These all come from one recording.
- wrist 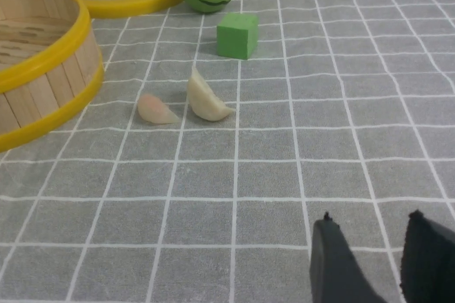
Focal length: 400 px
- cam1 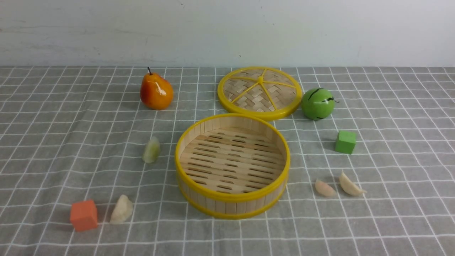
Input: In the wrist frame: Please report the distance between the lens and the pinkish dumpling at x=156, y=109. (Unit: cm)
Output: Approximately 35.1 centimetres.
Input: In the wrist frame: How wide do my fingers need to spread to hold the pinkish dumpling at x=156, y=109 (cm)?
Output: Approximately 2.2 centimetres.
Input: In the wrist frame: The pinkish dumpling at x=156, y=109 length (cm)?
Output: Approximately 3.5 centimetres.
